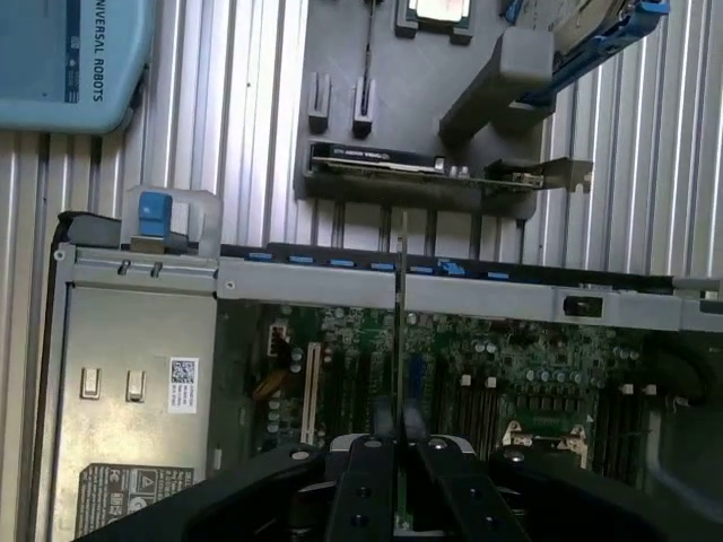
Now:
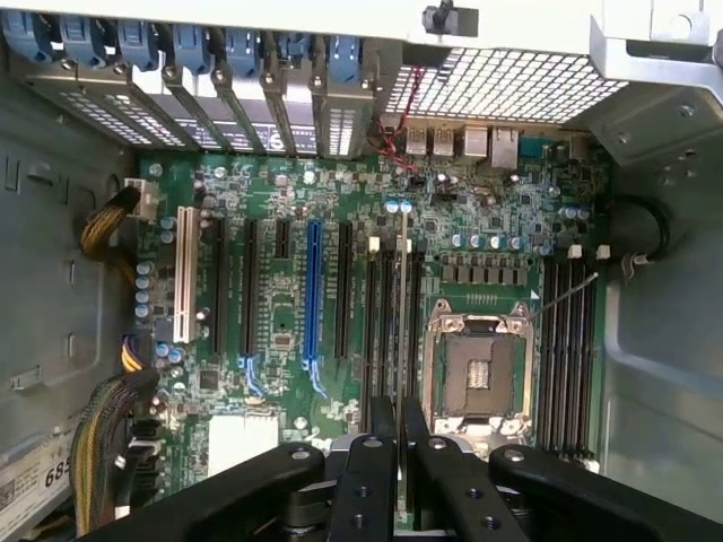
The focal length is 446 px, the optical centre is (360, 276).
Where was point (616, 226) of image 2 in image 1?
[661, 366]
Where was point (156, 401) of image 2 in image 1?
hidden
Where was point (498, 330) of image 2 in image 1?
[559, 447]
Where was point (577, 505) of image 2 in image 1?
on the gripper
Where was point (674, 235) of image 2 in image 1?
[714, 393]
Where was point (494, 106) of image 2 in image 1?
hidden
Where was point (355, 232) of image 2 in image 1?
[447, 364]
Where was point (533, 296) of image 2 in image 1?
[589, 419]
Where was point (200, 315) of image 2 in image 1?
[321, 433]
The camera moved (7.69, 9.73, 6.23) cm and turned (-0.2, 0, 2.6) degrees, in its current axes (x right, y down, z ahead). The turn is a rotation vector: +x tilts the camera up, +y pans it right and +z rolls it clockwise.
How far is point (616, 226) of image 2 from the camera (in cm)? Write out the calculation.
Match in image 1: (661, 366)
Lens distortion: small
Corrected for the turn = (661, 366) rotated by (0.2, 0, -2.6) degrees = (665, 351)
Shift in y = 351 − 226 = 125 px
Pixels from centre = 351 − 276 = 75 px
Depth = (focal length × move down − pixels from centre × move ahead) / shift = (446 × 9.73 − 75 × 6.23) / 125 = (4339.58 − 467.25) / 125 = 3872.33 / 125 = 31.0 cm
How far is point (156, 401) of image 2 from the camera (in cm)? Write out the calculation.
Match in image 1: hidden, so can't triangulate
Depth by eye ≈ 28.0 cm
